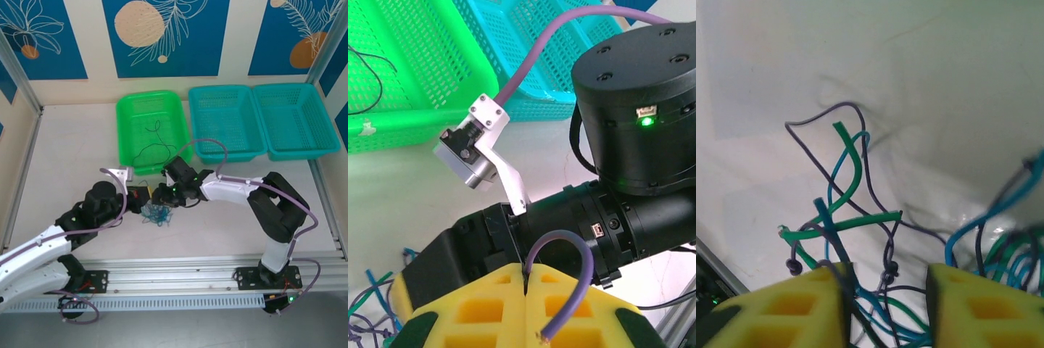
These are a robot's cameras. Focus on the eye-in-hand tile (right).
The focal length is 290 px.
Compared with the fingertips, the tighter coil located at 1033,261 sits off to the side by 2 inches right.
